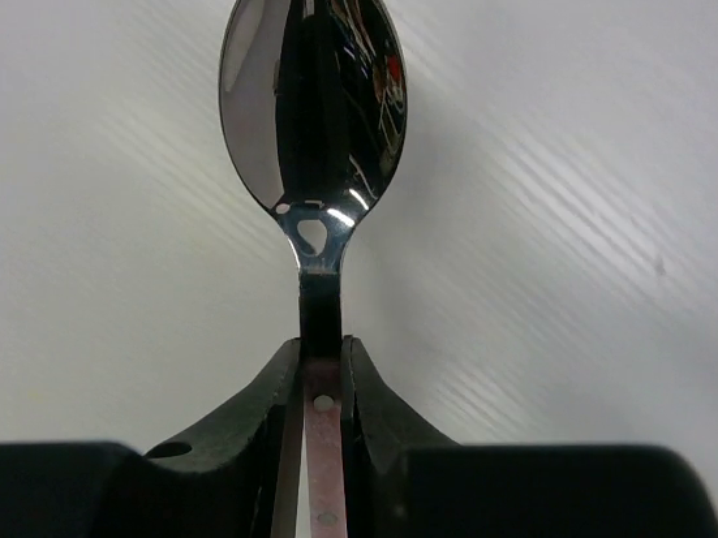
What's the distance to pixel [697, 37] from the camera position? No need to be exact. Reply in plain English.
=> 15 centimeters from the camera.
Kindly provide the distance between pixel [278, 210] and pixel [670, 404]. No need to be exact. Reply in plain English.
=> 15 centimeters or so.
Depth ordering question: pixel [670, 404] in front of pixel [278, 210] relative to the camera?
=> no
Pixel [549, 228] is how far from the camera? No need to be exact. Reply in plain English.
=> Roughly 17 centimeters from the viewpoint.
